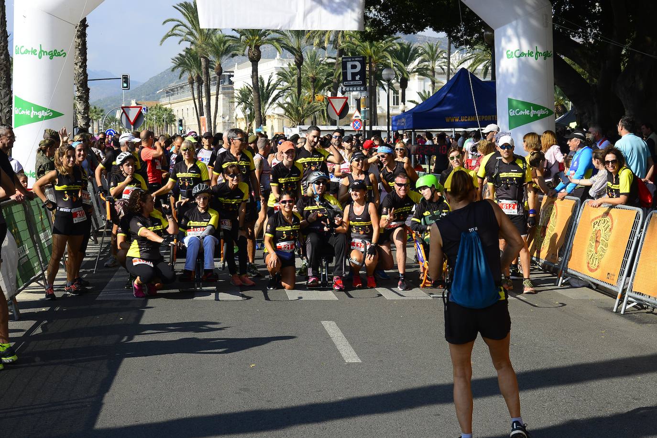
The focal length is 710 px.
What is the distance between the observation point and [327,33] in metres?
48.7

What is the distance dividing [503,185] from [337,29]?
5.94m

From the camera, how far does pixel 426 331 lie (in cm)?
730

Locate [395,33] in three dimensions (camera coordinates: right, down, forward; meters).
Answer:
(2.29, -6.37, 24.39)

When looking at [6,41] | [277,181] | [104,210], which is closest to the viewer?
[277,181]

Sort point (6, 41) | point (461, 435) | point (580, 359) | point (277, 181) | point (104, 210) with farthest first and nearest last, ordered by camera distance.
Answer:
1. point (6, 41)
2. point (104, 210)
3. point (277, 181)
4. point (580, 359)
5. point (461, 435)

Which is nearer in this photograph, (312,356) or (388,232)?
(312,356)

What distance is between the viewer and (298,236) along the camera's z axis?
32.4 feet

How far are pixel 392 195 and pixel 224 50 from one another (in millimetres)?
52599

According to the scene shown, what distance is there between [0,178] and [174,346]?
2160 mm

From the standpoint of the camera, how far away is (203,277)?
9.93 meters

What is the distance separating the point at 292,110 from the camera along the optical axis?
6600 centimetres

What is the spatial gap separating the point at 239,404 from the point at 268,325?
2.45 meters

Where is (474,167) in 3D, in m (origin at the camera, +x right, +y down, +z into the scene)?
(2.85, -1.01, 13.89)

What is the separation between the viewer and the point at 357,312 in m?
8.21

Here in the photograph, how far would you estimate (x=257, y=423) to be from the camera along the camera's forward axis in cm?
475

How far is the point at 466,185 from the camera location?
439 centimetres

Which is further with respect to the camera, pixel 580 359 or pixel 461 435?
pixel 580 359

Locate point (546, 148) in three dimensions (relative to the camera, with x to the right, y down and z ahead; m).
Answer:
(3.55, -1.15, 11.56)

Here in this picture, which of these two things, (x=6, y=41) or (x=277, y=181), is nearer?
(x=277, y=181)

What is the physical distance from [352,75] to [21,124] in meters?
10.8

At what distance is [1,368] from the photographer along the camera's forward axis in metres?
6.04

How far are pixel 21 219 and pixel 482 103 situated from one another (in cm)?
1484
